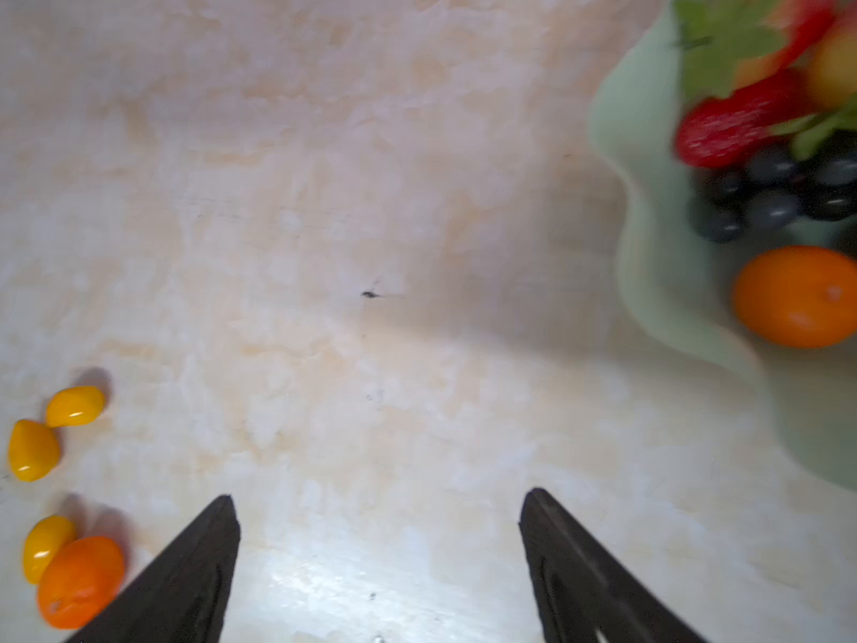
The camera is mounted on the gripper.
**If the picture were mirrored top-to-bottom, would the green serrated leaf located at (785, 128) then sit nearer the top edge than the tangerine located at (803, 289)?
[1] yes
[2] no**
2

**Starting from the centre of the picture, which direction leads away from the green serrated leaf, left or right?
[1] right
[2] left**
2

